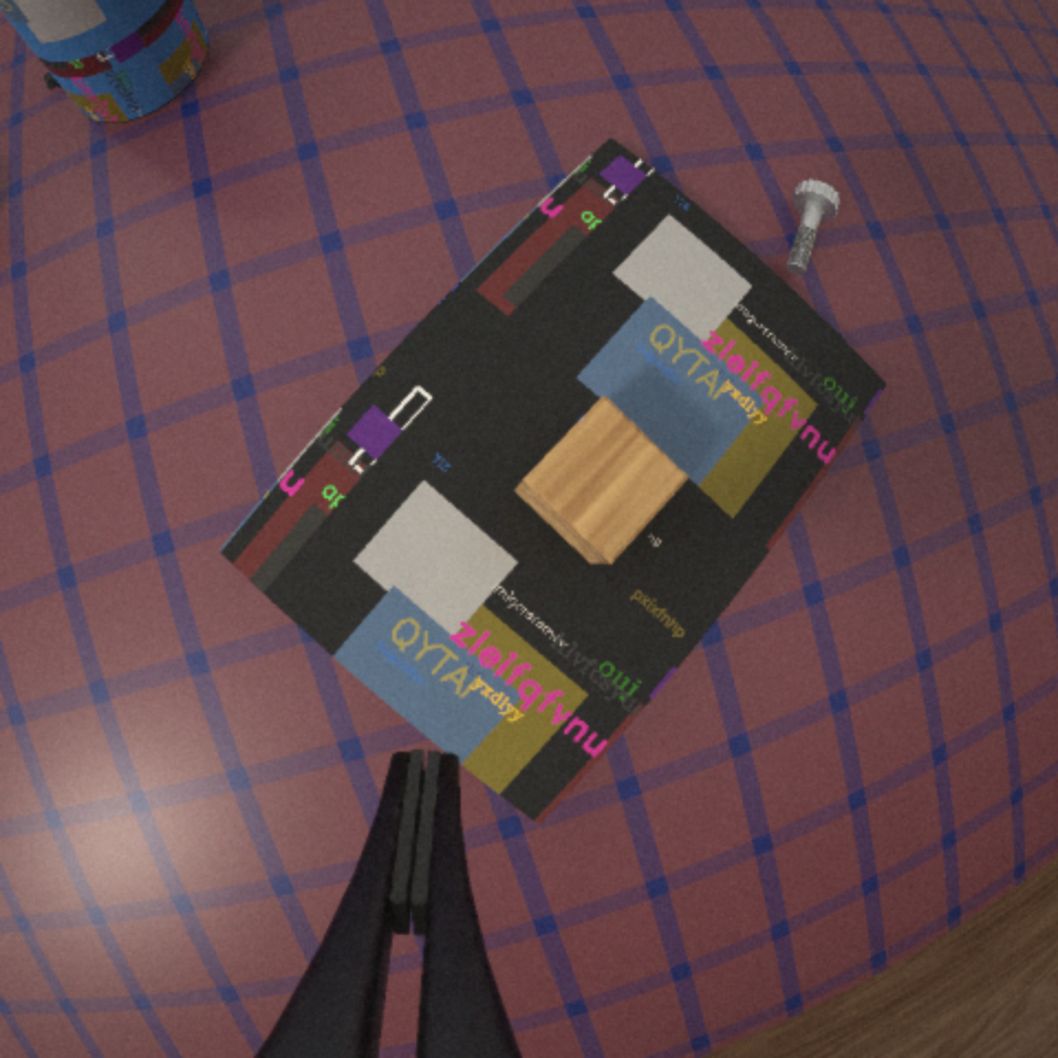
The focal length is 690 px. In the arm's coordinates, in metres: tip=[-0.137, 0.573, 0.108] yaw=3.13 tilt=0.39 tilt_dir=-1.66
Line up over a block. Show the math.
Block: pixel (602, 483)
Where the gripper would land: (440, 682)
Gap right in the picture ≈ 0.044 m
Gap up in the picture ≈ 0.061 m
Picture right, in the arm's axes = (cos(yaw), sin(yaw)) = (cos(3.13), sin(3.13)) = (-1.000, 0.012)
Picture up, in the arm's axes = (-sin(yaw), cos(yaw)) = (-0.012, -1.000)
Move = gap right × picture right + gap up × picture up = 0.044 × (-1.000, 0.012) + 0.061 × (-0.012, -1.000) = (-0.045, -0.060) m
New position = tip + move = (-0.137, 0.573) + (-0.045, -0.060) = (-0.182, 0.513) m
Distance to move = √((-0.045)² + (-0.060)²) = 0.075 m
Lined up before moving (within 0.02 m)? 0.075 ≥ 0.02, so no
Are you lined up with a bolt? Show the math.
Bolt: pixel (814, 210)
Where the gripper would land: (440, 682)
Gap right in the picture ≈ 0.138 m
Gap up in the picture ≈ 0.178 m
Picture right, in the arm's axes = (cos(yaw), sin(yaw)) = (cos(3.13), sin(3.13)) = (-1.000, 0.012)
Picture up, in the arm's axes = (-sin(yaw), cos(yaw)) = (-0.012, -1.000)
Move = gap right × picture right + gap up × picture up = 0.138 × (-1.000, 0.012) + 0.178 × (-0.012, -1.000) = (-0.140, -0.176) m
New position = tip + move = (-0.137, 0.573) + (-0.140, -0.176) = (-0.277, 0.397) m
Distance to move = √((-0.140)² + (-0.176)²) = 0.225 m
Lined up (within 0.02 m)? 0.225 ≥ 0.02, so no
